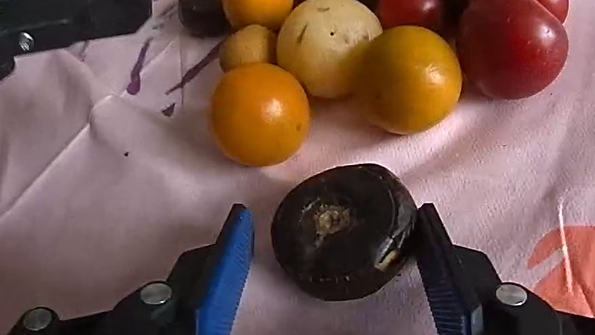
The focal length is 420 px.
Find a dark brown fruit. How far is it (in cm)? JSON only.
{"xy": [343, 230], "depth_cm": 10.9}
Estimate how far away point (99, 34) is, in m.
0.107
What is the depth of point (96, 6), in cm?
10.2
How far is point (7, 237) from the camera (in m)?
0.152
